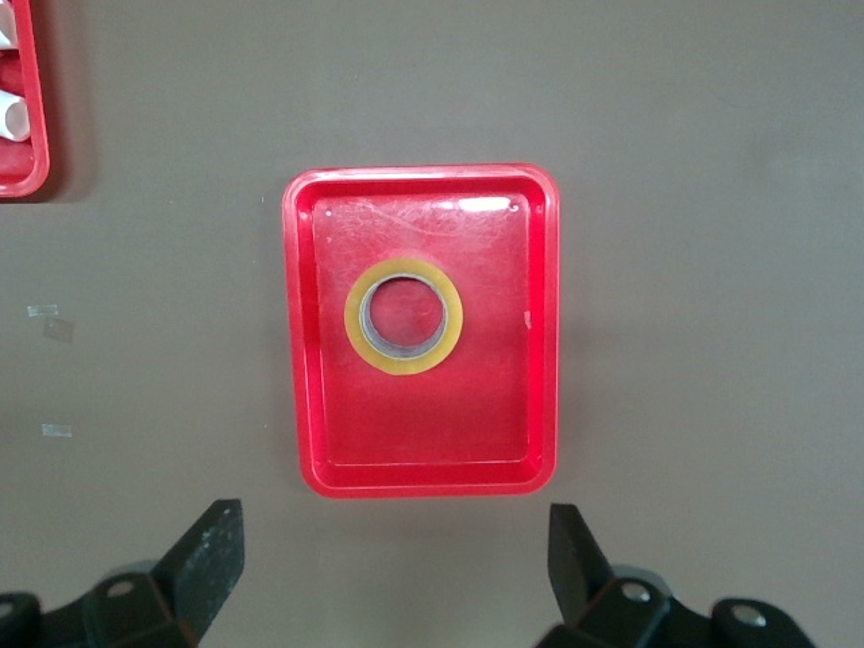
**Question:** How far is the tape @ column 354, row 320 from me, looking through this camera?
Options: 0.495 m | 0.263 m
**Answer:** 0.495 m

**Question:** Does the tray @ column 500, row 407 surpass 0.6 m in width?
Options: Yes | No
**Answer:** No

**Question:** The tray @ column 500, row 407 is how far from the camera?
Options: 0.823 m | 0.557 m | 1.216 m
**Answer:** 0.557 m

